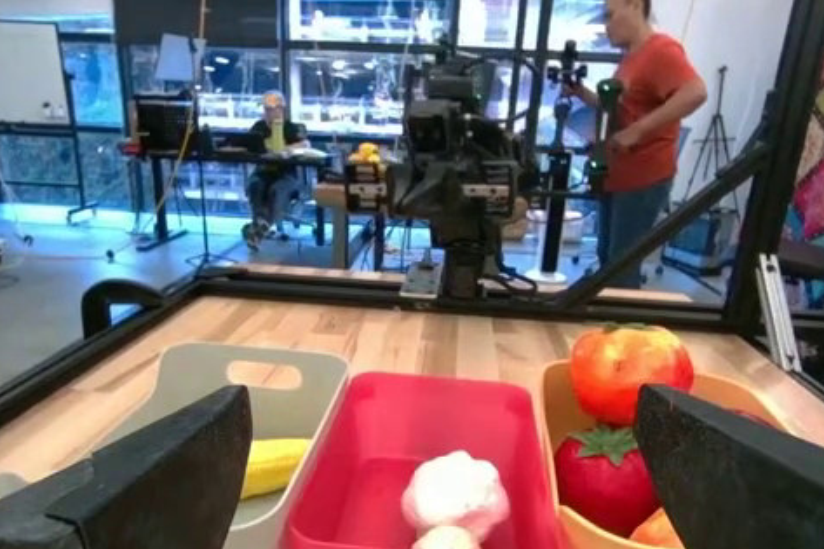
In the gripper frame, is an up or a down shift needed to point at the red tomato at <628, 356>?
down
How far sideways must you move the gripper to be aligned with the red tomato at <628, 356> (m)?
right 0.132 metres
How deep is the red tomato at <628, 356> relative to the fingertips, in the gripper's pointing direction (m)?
0.216 metres
